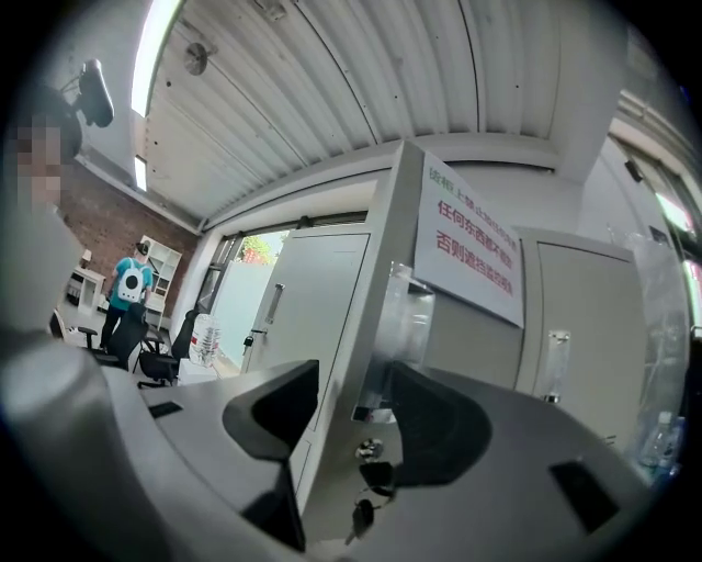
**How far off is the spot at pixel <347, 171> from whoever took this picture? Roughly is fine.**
About 46 in from the camera.

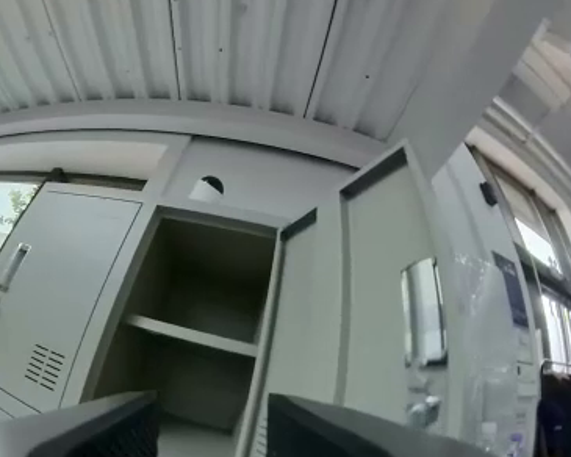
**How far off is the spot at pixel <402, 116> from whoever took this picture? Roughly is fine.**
About 52 in from the camera.

